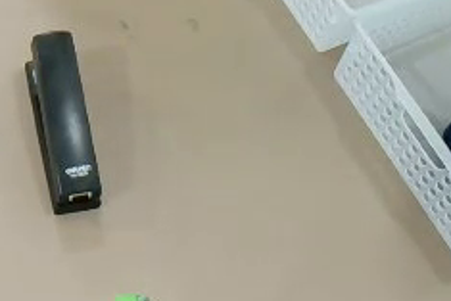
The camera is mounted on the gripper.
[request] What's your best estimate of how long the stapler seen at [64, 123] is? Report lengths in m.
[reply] 0.121 meters.
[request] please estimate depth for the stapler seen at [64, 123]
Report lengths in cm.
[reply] 41.9 centimeters.
